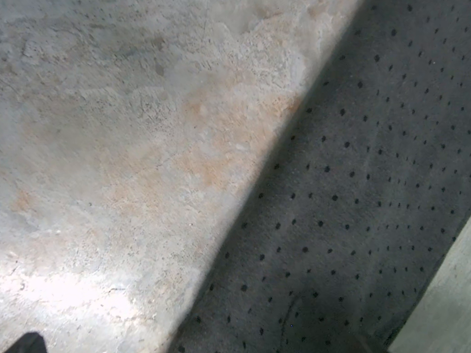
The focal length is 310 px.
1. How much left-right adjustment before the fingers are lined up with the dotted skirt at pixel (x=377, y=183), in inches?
Right 5.7 inches.
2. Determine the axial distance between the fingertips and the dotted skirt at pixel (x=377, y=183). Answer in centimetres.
14.8 centimetres.
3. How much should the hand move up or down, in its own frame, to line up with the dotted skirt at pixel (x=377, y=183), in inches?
Down 1.3 inches.
